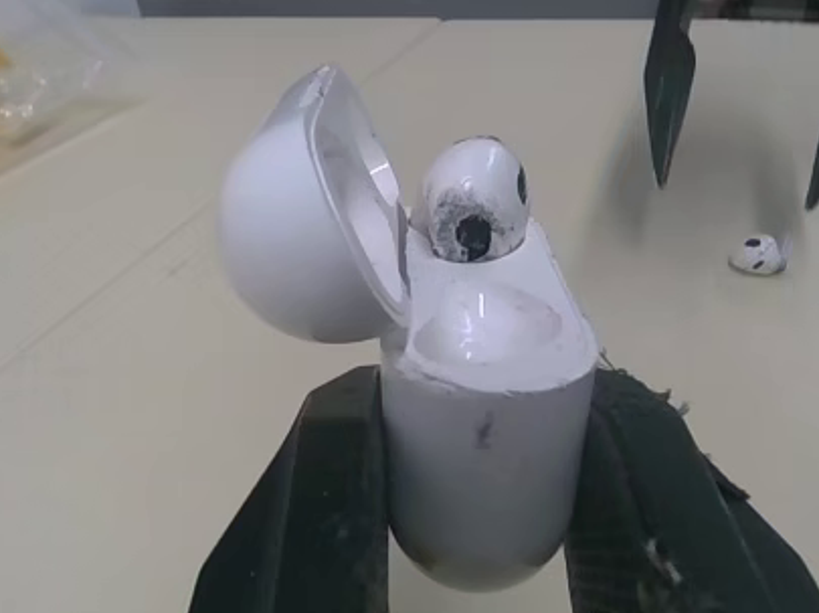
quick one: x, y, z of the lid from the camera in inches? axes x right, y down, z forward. (-0.3, -0.4, 2.7)
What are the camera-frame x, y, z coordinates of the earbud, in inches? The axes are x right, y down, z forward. (0.3, -0.4, 3.1)
